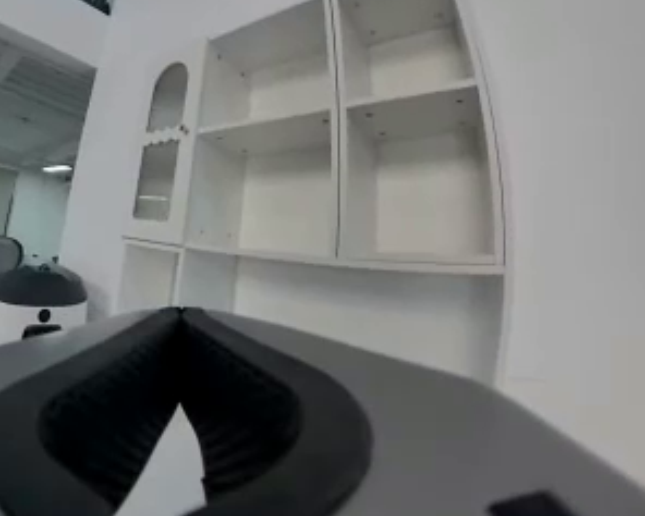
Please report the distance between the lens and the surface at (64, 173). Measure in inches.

187.8 in

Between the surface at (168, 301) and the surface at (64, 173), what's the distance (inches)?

228.2 in

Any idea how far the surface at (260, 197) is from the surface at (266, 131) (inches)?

10.0 in

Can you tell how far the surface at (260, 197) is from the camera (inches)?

39.8 in

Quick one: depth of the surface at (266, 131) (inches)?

31.7 in

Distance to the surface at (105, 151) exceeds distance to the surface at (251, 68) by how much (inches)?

16.0 in

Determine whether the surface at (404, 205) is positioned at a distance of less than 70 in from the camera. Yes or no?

Yes

